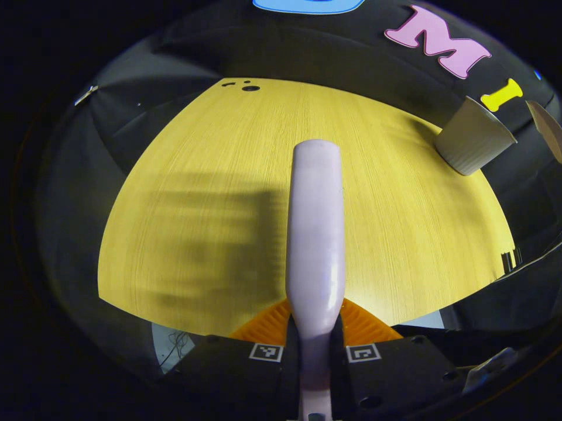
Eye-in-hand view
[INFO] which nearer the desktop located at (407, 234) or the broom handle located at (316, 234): The broom handle
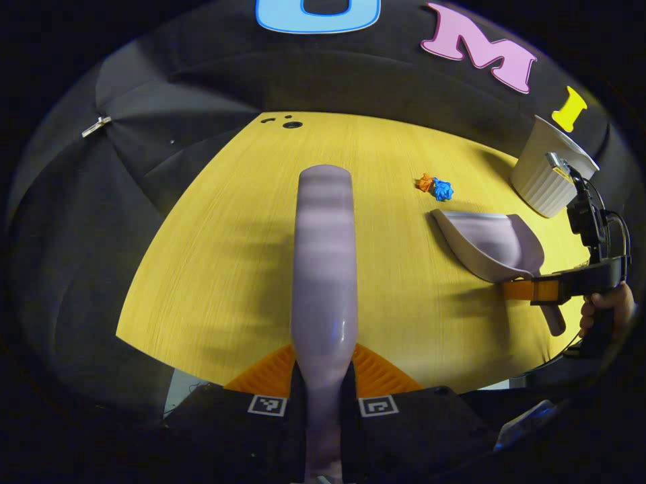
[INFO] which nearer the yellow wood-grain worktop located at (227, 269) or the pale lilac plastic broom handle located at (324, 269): The pale lilac plastic broom handle
